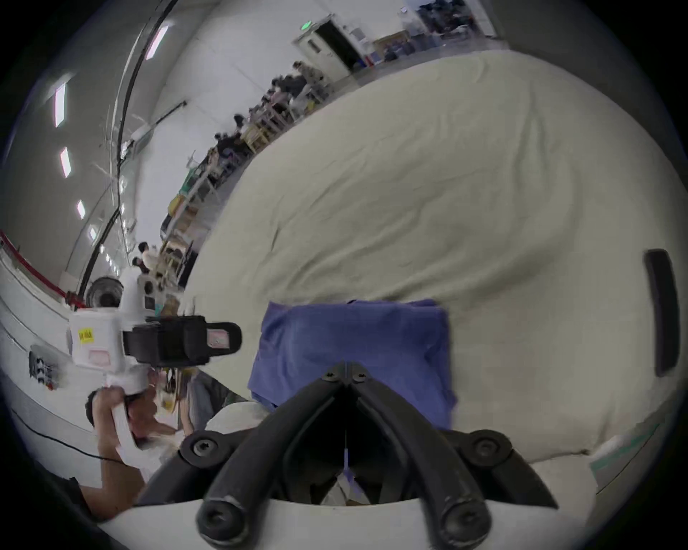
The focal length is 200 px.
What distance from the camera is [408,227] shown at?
10.70 inches

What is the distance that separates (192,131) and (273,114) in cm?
561.8

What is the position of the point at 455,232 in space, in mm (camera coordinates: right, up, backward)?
(141, 54, -228)

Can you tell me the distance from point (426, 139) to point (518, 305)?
351mm

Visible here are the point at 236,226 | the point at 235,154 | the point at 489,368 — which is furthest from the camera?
the point at 235,154

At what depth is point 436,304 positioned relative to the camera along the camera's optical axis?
8.12 inches

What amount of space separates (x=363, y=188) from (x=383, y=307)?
0.25m

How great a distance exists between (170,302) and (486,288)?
354.6cm

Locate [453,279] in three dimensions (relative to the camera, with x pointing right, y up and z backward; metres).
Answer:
(0.123, -0.004, -0.208)

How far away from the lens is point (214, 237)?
91.4 cm

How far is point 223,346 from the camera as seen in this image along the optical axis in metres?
0.17

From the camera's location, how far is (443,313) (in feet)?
0.64

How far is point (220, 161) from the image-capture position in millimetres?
4840

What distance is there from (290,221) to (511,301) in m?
0.46

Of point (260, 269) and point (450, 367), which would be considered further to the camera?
point (260, 269)

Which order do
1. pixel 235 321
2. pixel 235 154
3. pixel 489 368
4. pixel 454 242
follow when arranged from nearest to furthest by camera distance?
pixel 489 368
pixel 454 242
pixel 235 321
pixel 235 154

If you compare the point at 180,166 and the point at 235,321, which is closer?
the point at 235,321

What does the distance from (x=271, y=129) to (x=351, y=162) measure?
18.646ft

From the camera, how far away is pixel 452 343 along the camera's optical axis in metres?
0.18

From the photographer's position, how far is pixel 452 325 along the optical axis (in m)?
0.19

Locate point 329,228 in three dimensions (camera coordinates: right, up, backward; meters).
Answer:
(-0.028, 0.086, -0.369)

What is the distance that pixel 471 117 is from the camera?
11.22 inches

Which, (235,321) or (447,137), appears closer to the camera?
(447,137)
